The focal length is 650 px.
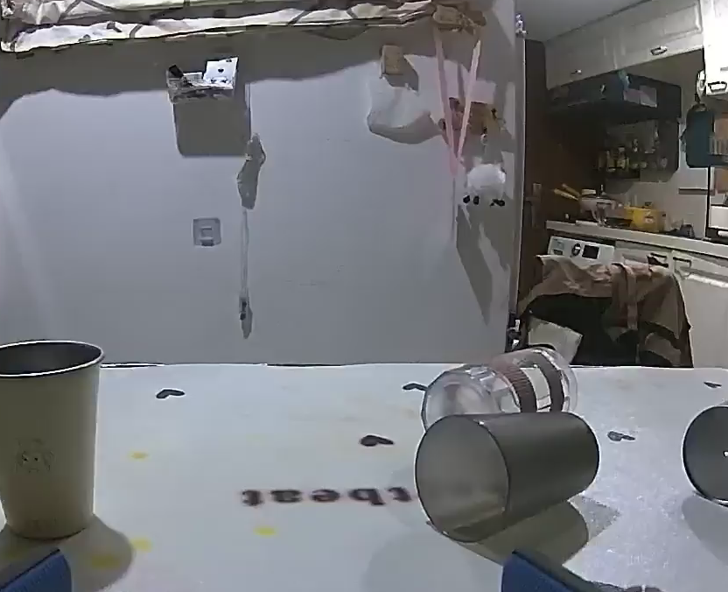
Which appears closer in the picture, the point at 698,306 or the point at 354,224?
the point at 354,224

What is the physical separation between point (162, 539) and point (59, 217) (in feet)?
3.523

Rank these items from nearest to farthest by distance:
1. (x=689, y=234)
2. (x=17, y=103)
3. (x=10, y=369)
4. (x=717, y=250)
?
(x=10, y=369)
(x=17, y=103)
(x=717, y=250)
(x=689, y=234)

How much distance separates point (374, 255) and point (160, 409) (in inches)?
33.27

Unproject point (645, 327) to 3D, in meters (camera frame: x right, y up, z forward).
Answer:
(0.668, -0.055, 1.454)

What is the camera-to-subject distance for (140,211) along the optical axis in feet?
4.184

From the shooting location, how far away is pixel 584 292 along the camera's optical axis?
1.421m

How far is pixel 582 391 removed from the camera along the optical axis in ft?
2.332

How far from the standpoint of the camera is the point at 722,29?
2008mm

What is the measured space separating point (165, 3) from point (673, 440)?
1.164 metres

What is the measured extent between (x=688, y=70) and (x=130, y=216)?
96.68 inches

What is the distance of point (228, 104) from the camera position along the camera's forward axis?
4.181 ft

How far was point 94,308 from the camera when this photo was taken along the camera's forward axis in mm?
1281

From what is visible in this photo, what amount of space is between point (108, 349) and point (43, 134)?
480 millimetres

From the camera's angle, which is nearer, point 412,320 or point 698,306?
point 412,320

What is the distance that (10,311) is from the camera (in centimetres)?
124.3

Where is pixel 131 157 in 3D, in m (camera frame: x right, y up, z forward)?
(-0.460, 0.293, 1.254)

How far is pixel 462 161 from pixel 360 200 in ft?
0.766

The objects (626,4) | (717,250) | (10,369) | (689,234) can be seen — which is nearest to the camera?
(10,369)

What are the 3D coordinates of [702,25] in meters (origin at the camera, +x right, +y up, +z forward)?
(1.331, 1.095, 2.165)

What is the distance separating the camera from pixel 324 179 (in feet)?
4.374

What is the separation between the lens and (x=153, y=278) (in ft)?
4.261

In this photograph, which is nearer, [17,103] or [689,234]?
[17,103]
